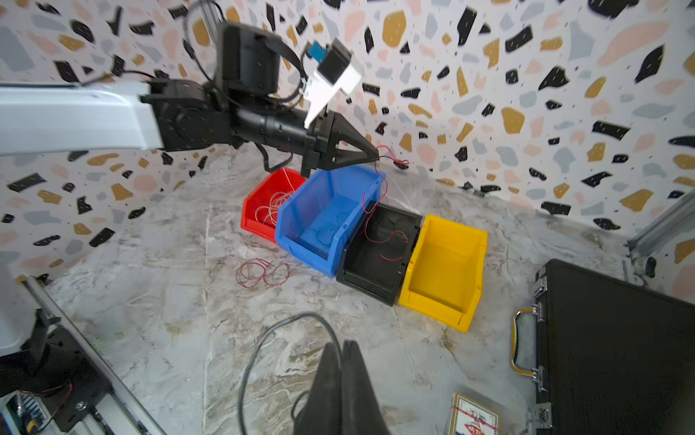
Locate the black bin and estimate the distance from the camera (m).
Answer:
[370,284], 0.468 m

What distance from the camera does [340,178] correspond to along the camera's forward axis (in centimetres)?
64.2

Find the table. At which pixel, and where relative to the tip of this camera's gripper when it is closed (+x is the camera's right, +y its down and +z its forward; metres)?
(168, 300), offset (-0.373, 0.119, 0.427)

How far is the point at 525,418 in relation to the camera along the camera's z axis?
361 mm

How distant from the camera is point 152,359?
449 millimetres

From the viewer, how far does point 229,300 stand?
512 millimetres

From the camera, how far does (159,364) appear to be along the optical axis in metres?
0.44

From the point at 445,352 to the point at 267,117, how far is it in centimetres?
45.0

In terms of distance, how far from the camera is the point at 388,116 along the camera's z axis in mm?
681

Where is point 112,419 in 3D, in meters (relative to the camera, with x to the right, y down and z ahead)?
(-0.375, 0.309, 0.396)

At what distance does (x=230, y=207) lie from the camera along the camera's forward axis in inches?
27.20

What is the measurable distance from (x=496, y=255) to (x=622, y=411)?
27.3 centimetres

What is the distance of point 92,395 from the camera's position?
1.341 ft

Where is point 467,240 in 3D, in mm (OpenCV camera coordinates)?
(259, 47, 502)

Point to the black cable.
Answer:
(302,315)

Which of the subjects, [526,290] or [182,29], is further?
[182,29]

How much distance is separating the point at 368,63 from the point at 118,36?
62.3cm

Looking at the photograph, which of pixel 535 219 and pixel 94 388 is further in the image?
pixel 535 219

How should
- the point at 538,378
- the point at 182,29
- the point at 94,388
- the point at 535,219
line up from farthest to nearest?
the point at 182,29 > the point at 535,219 > the point at 94,388 > the point at 538,378

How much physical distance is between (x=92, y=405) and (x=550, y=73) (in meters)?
0.97
